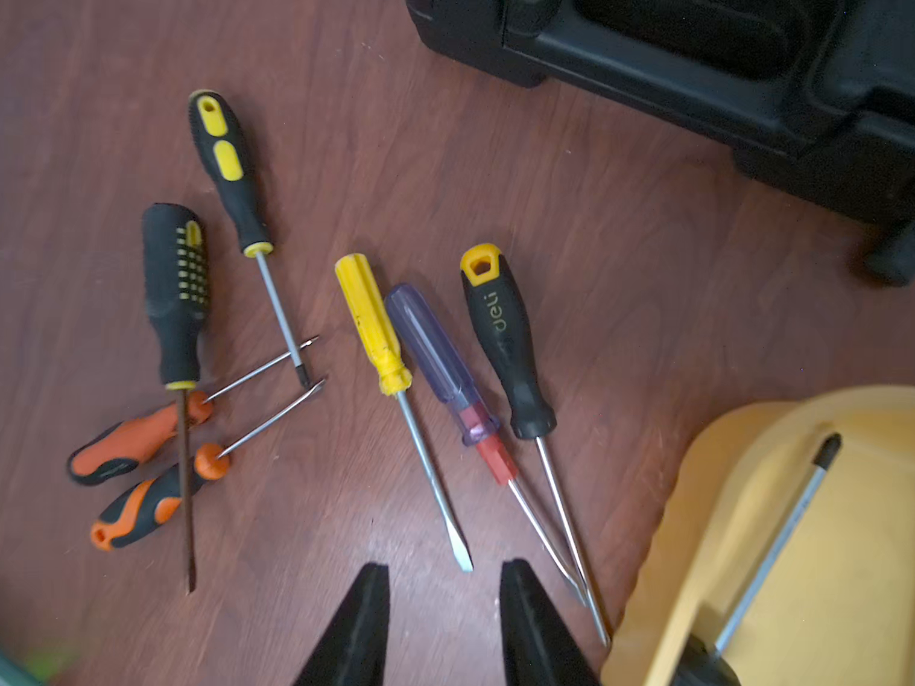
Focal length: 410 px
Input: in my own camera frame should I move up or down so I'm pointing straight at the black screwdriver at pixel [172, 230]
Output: up
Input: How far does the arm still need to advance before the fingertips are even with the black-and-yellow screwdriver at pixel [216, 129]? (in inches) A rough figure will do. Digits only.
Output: 7
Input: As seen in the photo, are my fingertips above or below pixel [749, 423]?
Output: below
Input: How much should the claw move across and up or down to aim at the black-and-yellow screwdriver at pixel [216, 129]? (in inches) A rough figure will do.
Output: left 5; up 4
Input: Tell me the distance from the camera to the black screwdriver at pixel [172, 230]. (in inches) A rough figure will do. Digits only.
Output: 9
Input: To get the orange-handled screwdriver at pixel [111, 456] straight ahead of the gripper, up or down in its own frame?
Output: down
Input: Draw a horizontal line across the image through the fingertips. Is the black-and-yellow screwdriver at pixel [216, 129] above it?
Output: yes
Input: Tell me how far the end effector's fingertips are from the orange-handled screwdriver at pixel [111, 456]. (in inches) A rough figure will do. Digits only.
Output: 9
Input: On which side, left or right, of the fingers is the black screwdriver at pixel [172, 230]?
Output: left
